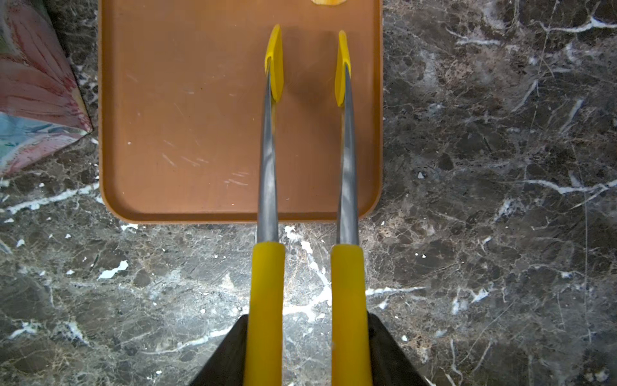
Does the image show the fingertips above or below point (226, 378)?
Above.
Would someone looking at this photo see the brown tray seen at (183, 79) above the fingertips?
Yes.
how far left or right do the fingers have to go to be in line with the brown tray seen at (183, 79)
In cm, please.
12.4 cm left.
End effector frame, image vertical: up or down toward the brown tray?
Up.
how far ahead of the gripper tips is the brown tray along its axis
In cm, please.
17.9 cm.
